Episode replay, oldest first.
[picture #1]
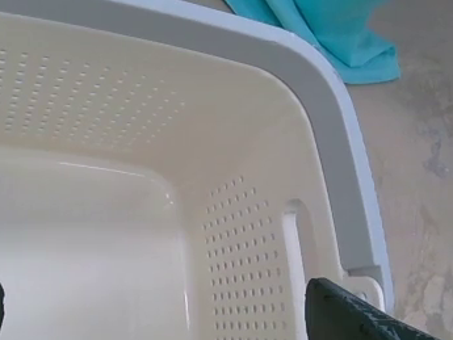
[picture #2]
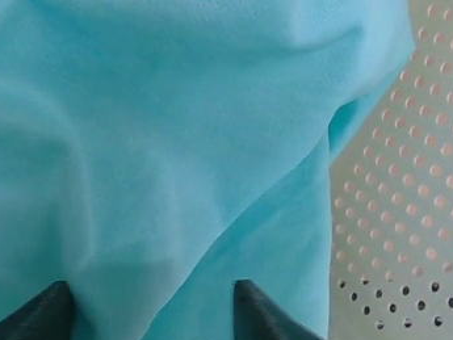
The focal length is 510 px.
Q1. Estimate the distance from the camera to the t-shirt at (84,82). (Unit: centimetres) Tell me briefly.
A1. The depth is 15 cm.

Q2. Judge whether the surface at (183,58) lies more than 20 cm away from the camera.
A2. No

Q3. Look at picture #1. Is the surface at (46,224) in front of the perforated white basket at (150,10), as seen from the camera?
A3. No

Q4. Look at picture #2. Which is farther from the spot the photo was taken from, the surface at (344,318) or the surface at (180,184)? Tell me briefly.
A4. I'd go with the surface at (344,318).

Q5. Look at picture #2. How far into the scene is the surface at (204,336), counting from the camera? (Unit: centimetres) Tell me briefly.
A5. It's about 19 cm away.

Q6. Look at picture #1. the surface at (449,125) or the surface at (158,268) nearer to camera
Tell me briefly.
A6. The surface at (158,268), I think.

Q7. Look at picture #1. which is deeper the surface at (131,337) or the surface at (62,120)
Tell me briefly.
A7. The surface at (131,337) is further.

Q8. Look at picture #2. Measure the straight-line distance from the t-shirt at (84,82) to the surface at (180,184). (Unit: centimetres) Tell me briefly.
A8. I'd say 5 cm.

